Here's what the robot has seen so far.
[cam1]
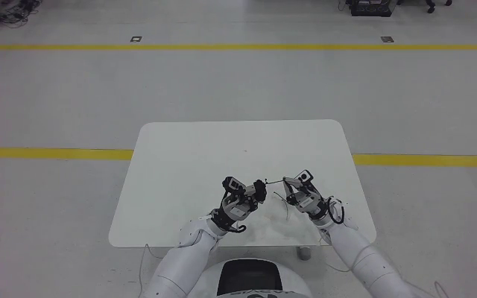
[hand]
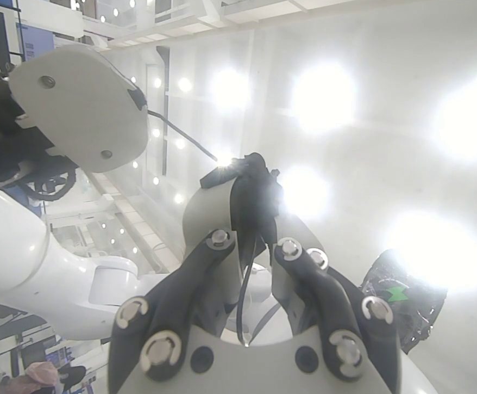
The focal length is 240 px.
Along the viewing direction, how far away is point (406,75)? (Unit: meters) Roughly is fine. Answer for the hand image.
3.5 metres
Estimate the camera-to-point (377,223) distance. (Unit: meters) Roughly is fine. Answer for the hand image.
4.2 metres
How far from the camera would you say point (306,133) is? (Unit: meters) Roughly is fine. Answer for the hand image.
4.6 metres
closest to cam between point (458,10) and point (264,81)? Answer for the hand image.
point (458,10)
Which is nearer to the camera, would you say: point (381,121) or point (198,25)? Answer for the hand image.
point (381,121)
